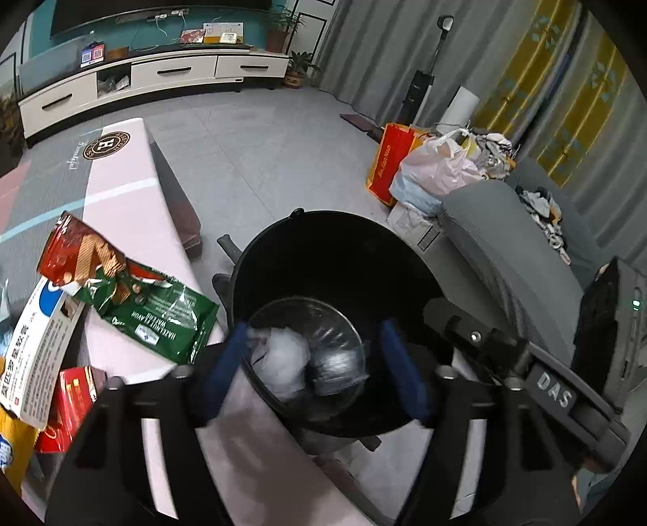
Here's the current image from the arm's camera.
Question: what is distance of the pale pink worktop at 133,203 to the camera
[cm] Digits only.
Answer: 20.8

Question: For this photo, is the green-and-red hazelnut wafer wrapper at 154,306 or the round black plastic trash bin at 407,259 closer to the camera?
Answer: green-and-red hazelnut wafer wrapper

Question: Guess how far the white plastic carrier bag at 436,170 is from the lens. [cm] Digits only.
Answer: 73.3

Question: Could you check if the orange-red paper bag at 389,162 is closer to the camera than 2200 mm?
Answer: Yes

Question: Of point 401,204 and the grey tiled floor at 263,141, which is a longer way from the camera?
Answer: grey tiled floor at 263,141

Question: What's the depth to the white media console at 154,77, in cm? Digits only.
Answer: 100.8

